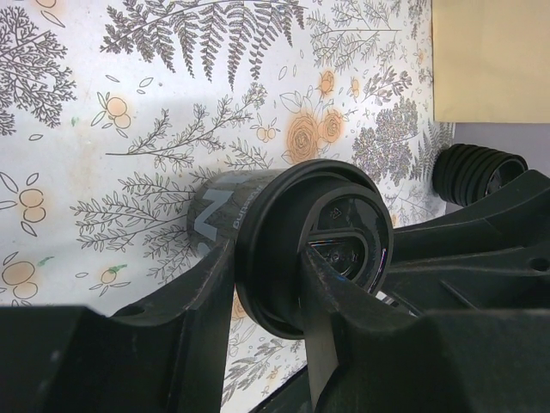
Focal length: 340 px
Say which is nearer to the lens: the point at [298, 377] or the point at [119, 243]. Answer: The point at [298, 377] sits closer.
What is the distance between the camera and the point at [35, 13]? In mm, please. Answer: The depth is 146 mm.
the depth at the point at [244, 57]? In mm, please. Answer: It's about 227 mm away.
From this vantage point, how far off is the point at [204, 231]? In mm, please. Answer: Estimated at 191 mm.
